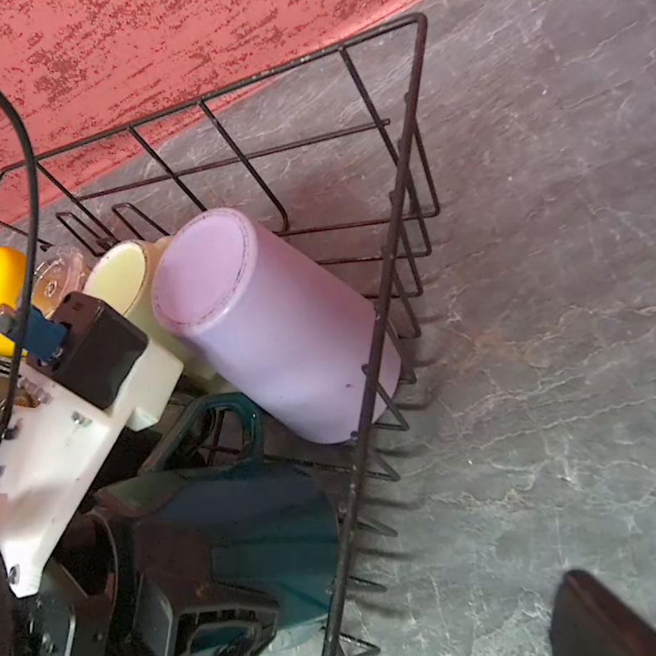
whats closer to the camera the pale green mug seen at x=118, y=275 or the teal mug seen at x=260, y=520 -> the teal mug
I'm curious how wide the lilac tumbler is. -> 6.7 cm
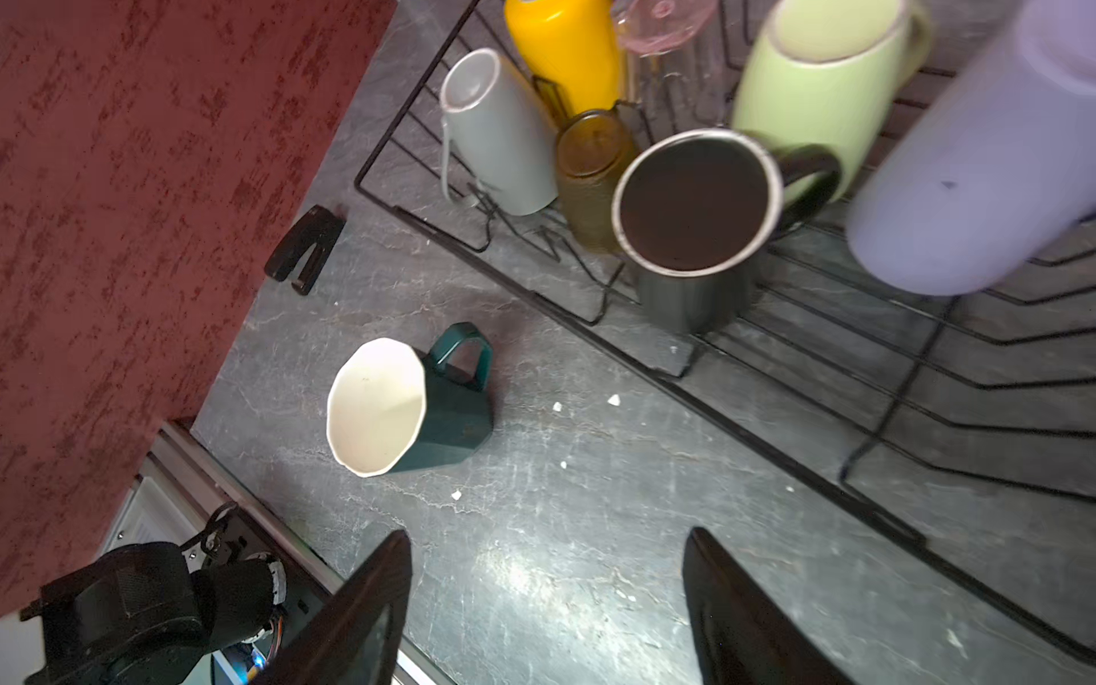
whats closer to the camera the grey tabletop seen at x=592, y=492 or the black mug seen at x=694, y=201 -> the black mug
